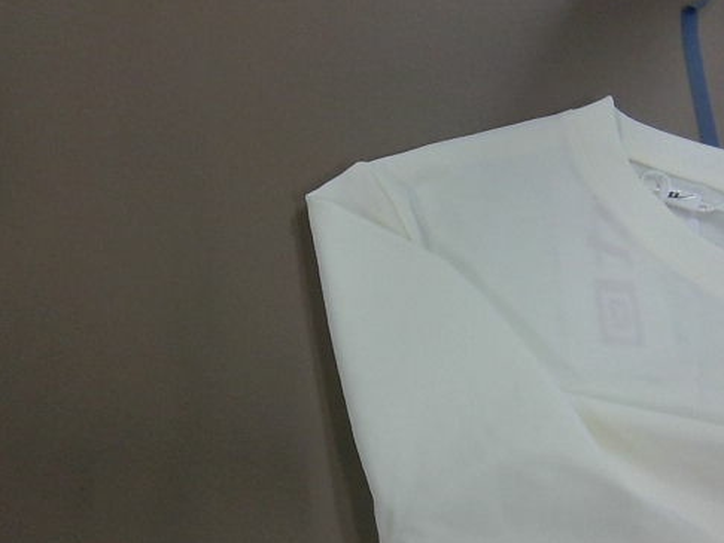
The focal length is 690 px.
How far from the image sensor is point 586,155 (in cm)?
32.8

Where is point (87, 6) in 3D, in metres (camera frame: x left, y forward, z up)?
(0.125, 0.314, 0.121)

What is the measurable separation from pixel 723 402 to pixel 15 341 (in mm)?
275

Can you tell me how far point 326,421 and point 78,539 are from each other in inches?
3.64

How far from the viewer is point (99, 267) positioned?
0.855 feet

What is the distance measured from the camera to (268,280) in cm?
27.2

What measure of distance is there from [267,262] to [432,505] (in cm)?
11.1

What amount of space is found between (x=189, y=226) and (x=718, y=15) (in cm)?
31.4

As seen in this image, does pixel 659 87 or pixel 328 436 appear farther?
pixel 659 87

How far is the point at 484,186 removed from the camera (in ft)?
1.019

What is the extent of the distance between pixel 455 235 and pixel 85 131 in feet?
0.526

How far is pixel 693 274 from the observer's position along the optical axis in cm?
31.2

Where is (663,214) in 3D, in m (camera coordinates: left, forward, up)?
(-0.136, 0.323, 0.025)

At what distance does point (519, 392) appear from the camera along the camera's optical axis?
0.884 feet

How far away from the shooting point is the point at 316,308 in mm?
271

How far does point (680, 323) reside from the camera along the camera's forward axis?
30.0cm

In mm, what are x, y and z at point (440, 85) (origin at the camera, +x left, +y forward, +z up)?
(-37, 334, 88)

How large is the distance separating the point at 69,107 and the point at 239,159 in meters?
0.075

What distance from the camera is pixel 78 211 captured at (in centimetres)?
26.9

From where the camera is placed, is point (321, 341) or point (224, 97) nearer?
point (321, 341)

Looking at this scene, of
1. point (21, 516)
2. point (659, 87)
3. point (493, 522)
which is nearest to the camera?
point (21, 516)

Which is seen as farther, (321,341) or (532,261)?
(532,261)

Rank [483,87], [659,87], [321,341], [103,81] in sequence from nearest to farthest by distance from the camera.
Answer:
[321,341], [103,81], [483,87], [659,87]
